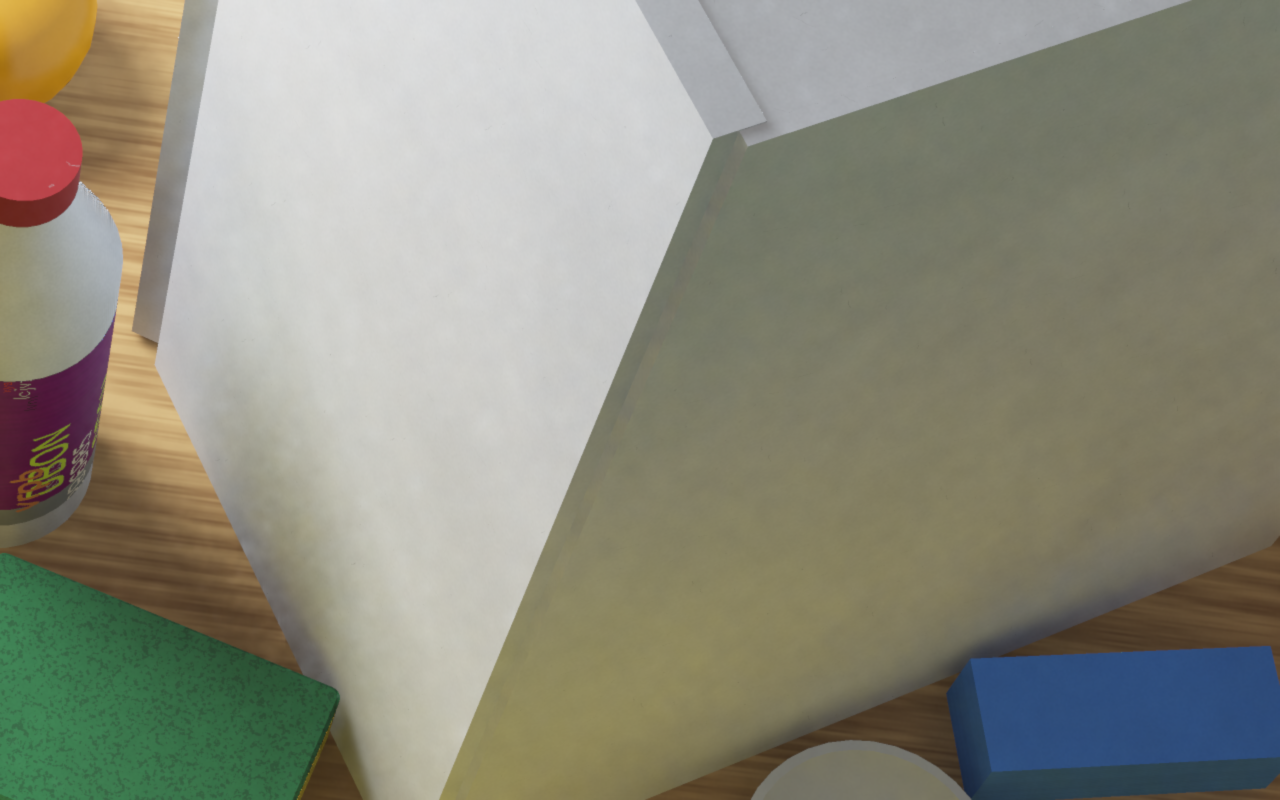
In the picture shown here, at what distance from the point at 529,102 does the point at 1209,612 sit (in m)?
0.432

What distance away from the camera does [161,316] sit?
1039 mm

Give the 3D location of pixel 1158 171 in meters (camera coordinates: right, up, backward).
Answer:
(0.113, 0.050, -0.765)

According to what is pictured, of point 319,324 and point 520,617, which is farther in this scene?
point 319,324

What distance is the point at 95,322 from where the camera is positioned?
0.922m

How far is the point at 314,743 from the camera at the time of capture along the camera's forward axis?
3.195 ft

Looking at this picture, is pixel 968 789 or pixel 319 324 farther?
pixel 968 789

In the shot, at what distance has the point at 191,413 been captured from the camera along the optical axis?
103.3 centimetres

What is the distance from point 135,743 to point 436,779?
9.0 cm

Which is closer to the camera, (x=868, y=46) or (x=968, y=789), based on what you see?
(x=868, y=46)

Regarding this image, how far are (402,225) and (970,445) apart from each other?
15.6cm

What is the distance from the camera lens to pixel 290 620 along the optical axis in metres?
1.009

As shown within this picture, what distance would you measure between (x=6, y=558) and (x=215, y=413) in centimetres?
7.4

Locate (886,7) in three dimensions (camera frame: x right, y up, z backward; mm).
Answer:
(47, 75, -674)

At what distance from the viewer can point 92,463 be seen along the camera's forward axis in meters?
1.020

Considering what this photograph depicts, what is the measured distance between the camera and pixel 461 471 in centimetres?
83.5

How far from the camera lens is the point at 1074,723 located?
40.54 inches
